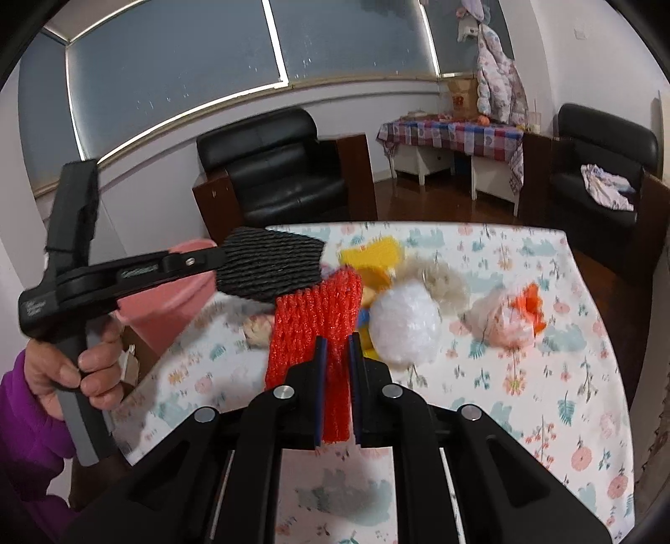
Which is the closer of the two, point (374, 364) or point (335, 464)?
point (374, 364)

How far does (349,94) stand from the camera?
167.8cm

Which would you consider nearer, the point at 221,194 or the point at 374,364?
the point at 374,364

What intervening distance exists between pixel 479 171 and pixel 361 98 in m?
1.125

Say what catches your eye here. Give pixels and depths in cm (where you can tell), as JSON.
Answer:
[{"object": "red foam net sleeve", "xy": [318, 322]}, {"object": "white plastic wad", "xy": [404, 322], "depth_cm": 17.8}]

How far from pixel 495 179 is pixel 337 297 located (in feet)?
5.558

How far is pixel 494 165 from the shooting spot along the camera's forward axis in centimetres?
128.6

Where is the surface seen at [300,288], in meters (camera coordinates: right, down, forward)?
(-0.028, 0.010, 0.197)

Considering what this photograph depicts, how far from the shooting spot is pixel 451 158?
198.7 cm

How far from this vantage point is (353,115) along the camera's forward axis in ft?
5.947

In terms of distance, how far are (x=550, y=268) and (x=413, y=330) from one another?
9.53 inches

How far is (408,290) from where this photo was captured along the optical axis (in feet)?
0.600

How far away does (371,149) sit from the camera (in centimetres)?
204.9

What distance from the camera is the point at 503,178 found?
4.162ft

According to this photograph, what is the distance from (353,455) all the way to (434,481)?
0.456 feet

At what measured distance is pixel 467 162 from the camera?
190.3 cm

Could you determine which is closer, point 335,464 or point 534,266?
point 335,464

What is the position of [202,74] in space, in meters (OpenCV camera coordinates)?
(-0.915, -1.381, 1.176)
